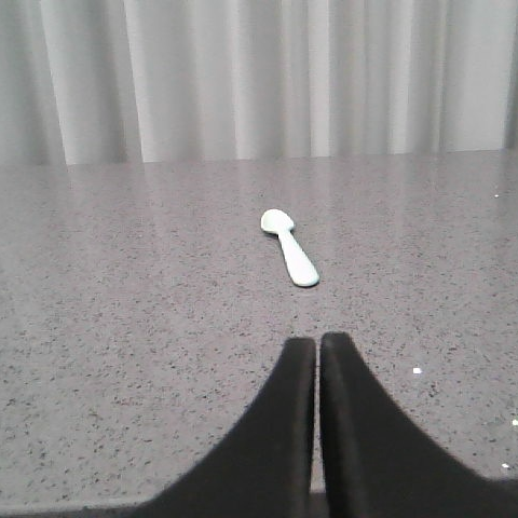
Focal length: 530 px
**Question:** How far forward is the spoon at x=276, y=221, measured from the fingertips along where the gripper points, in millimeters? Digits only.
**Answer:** 398

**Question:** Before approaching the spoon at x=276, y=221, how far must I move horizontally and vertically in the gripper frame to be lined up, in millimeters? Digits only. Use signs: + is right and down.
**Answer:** [-30, 109]

